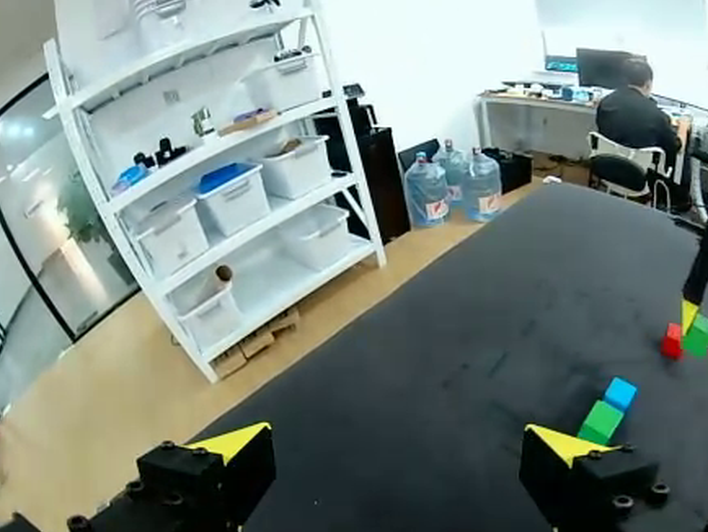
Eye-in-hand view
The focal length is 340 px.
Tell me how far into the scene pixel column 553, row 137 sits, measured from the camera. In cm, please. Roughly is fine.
273
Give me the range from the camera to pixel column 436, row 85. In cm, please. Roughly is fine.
236
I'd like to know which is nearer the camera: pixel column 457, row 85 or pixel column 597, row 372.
pixel column 597, row 372
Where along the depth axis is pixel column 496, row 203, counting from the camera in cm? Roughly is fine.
202
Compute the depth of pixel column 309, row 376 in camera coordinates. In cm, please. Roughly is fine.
44
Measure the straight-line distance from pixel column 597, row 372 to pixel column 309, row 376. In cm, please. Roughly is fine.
37
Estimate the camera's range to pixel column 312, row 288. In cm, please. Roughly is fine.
172
